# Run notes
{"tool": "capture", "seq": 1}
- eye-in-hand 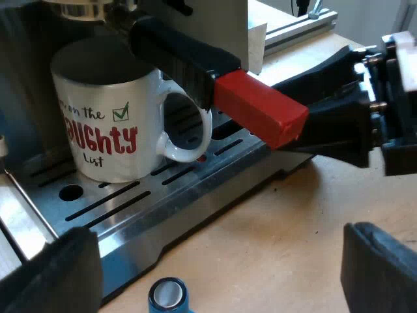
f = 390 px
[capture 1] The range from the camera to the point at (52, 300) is nine centimetres.
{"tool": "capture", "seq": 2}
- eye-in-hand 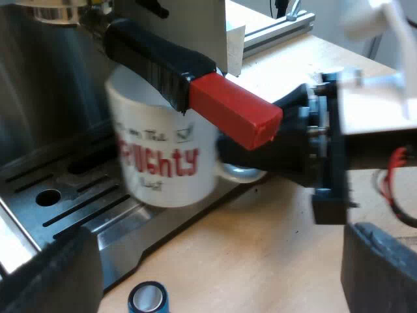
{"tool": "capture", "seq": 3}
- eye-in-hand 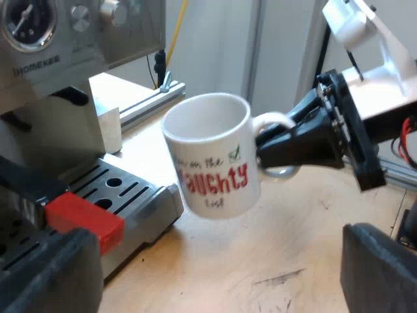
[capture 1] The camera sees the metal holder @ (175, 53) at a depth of twenty-one centimetres.
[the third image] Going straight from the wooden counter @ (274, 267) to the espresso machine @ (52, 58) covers thirty-three centimetres.
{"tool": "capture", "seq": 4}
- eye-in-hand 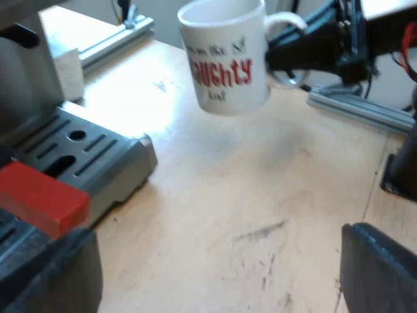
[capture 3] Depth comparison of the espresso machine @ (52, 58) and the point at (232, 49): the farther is the point at (232, 49).
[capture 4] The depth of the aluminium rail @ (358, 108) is sixty centimetres.
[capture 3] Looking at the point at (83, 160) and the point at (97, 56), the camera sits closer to the point at (97, 56).
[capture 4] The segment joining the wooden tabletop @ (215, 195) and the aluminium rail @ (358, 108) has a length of twenty-nine centimetres.
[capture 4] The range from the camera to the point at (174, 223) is forty-three centimetres.
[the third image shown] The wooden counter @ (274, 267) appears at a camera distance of forty-seven centimetres.
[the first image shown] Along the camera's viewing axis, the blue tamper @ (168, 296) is twenty-five centimetres out.
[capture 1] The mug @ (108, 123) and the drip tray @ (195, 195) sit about nine centimetres from each other.
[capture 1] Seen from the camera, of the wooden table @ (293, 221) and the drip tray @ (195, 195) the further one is the wooden table.
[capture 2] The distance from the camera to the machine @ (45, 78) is thirty-three centimetres.
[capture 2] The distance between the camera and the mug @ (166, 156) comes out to twenty-eight centimetres.
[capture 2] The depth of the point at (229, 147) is twenty-nine centimetres.
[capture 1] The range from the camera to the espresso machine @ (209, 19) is forty-one centimetres.
